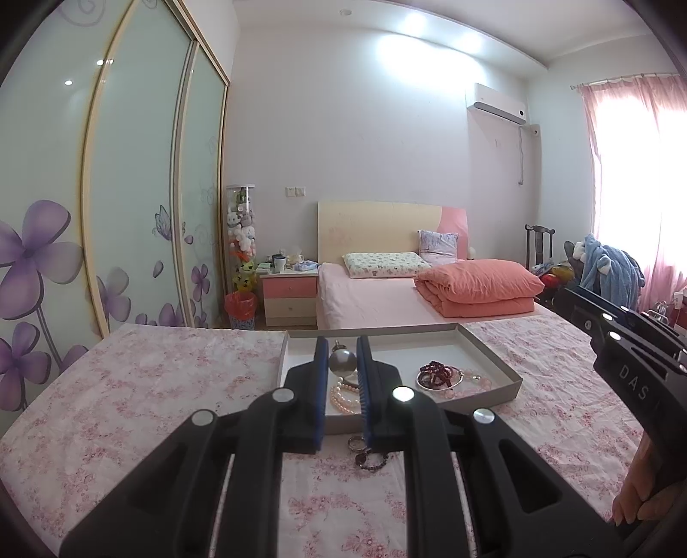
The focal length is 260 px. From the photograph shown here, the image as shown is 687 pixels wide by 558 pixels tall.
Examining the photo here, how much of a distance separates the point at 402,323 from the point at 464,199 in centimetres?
186.6

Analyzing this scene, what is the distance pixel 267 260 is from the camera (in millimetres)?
2309

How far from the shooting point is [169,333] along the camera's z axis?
18.21 inches

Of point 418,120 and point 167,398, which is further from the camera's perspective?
point 418,120

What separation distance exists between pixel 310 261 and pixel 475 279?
1438mm

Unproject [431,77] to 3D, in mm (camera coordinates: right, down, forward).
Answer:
(945, -2146, 2074)

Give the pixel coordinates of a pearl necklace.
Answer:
(344, 397)

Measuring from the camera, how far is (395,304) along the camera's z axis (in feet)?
4.94

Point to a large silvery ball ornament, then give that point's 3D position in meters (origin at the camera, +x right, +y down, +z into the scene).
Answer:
(342,359), at (0.000, 0.038, 0.122)

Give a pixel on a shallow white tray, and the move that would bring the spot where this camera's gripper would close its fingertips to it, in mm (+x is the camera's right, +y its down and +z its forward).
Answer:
(478, 346), offset (237, 81, 275)

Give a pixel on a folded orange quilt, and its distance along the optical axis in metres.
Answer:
[477,288], 1.265 metres

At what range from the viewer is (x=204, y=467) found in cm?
4.6

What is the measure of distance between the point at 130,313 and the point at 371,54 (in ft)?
9.66

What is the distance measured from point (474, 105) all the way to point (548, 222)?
159.4 cm

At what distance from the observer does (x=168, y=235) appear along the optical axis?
50.70 inches

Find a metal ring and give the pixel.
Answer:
[355,442]

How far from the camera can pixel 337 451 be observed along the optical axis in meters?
0.24

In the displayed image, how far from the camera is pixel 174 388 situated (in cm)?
30.5

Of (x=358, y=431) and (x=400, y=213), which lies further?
(x=400, y=213)

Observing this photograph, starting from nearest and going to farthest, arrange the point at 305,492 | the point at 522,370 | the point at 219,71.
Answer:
the point at 305,492 → the point at 522,370 → the point at 219,71

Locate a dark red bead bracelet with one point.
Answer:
(438, 374)

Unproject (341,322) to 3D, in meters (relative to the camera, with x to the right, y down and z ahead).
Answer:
(-0.004, 0.208, 1.293)

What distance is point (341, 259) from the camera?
7.743 ft
